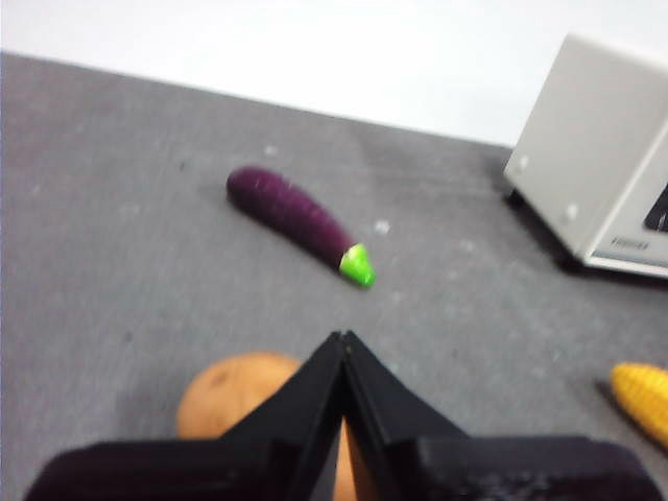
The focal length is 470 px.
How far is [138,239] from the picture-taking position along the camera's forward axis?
36.3 centimetres

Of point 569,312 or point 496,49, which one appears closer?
point 569,312

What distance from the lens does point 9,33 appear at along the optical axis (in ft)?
2.029

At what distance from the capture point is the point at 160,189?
1.418ft

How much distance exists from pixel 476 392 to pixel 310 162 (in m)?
0.350

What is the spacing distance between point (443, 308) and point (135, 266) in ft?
0.770

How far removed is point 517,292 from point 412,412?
0.373 m

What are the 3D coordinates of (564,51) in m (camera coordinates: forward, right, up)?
(0.523, 0.244, 0.220)

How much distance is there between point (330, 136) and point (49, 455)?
525mm

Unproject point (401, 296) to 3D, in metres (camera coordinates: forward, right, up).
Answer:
(0.382, 0.048, -0.037)

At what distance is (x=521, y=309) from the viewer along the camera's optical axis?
409 millimetres

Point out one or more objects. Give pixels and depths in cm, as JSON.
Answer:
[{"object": "potato", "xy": [225, 397], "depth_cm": 20.7}, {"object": "dark grey table", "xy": [115, 209], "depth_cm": 38.9}]

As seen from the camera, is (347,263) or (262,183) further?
(262,183)

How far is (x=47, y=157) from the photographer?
43.3cm

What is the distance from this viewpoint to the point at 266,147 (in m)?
0.576

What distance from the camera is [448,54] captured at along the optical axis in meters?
0.728

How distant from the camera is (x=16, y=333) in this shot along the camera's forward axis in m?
0.265
